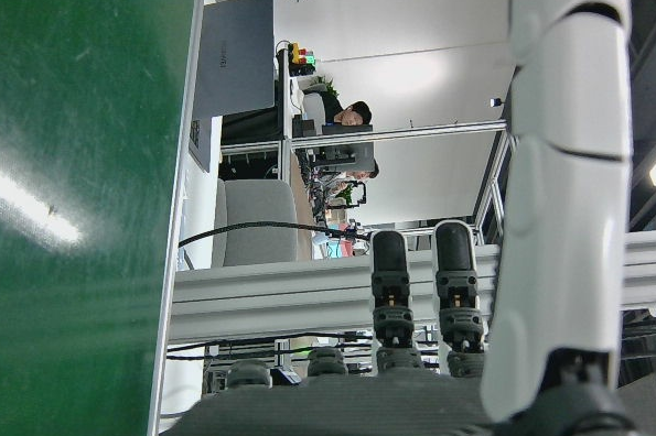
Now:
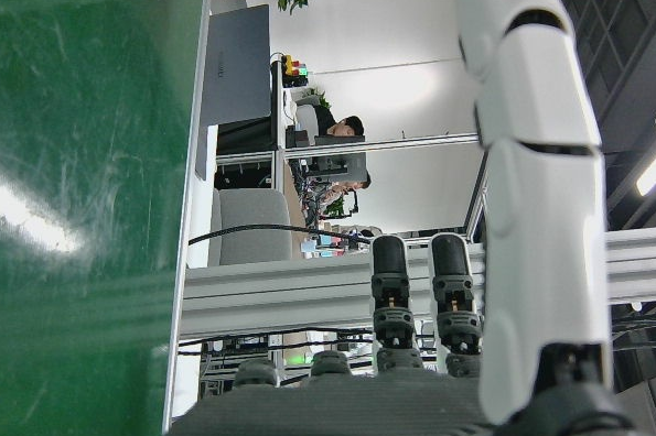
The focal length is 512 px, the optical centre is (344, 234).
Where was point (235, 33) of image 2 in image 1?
[239, 22]
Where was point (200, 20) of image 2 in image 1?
[195, 10]
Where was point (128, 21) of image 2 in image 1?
[110, 14]
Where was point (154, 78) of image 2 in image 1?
[142, 75]
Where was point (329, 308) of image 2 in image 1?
[331, 313]
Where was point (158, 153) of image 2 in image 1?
[146, 155]
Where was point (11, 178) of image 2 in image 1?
out of view
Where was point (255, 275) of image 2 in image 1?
[254, 278]
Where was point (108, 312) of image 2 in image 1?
[86, 333]
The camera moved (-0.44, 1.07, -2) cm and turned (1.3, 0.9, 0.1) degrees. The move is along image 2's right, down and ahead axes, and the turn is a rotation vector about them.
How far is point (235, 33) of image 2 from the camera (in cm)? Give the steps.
In image 1: (239, 22)
Lens distortion: small
With the camera's turn undone = (239, 22) rotated by (-1.3, -0.9, -0.1) degrees = (231, 35)
Shift in x = 231 − 235 = -4 px, too small to triangulate
Estimated depth ≈ 116.6 cm
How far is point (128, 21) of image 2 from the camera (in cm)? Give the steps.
In image 1: (110, 14)
Lens distortion: small
With the camera's turn undone = (110, 14) rotated by (-1.3, -0.9, -0.1) degrees = (102, 26)
Shift in x = 102 − 128 = -26 px
Pixels from centre = 102 − 344 = -242 px
Depth = (focal length × move right − pixels from centre × move ahead) / shift = (512 × (-0.44) − (-242) × (-2)) / (-26) = (-225.28 − 484) / (-26) = -709.28 / (-26) = 27.3 cm
